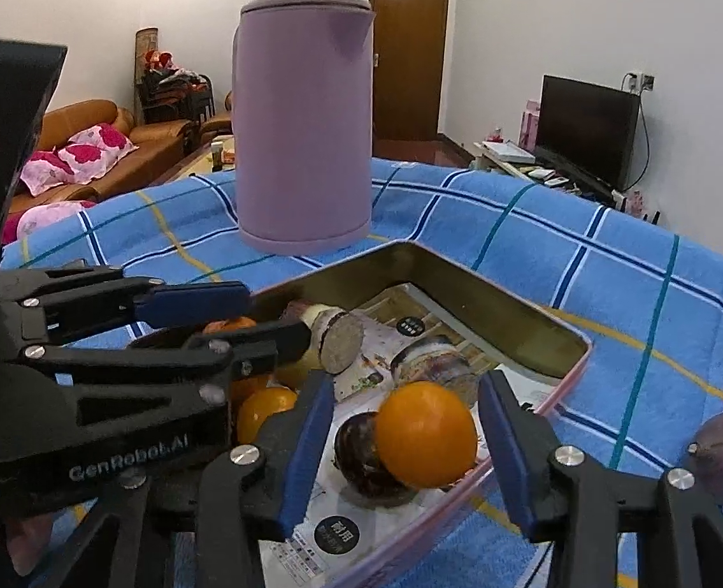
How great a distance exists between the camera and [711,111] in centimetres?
86.7

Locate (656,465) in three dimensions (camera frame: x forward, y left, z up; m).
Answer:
(0.152, -0.156, -0.097)

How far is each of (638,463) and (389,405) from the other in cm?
14.7

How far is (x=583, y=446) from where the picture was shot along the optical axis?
0.564 feet

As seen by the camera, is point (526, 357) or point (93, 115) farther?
point (93, 115)

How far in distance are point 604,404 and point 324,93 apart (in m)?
0.30

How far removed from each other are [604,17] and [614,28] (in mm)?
118

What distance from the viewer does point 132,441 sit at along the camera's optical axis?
0.07 meters

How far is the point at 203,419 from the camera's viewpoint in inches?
3.38

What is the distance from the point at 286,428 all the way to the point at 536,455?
0.06 meters

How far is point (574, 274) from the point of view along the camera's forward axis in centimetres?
26.7

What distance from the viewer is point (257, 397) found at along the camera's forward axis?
168mm

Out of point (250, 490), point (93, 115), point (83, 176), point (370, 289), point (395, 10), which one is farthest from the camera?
point (395, 10)

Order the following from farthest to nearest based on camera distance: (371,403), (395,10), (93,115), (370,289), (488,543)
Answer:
1. (395,10)
2. (93,115)
3. (370,289)
4. (371,403)
5. (488,543)

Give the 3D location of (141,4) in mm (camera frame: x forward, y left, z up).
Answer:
(2988, 2620, 3174)

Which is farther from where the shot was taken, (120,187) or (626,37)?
(120,187)

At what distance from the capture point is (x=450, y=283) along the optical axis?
0.822 ft

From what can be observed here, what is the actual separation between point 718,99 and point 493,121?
6.876 feet

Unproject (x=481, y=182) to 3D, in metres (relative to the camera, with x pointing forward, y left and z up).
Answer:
(0.363, -0.118, 0.110)

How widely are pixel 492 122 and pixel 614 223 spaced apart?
9.736ft

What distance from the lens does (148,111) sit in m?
3.27

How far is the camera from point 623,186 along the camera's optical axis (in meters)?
1.35
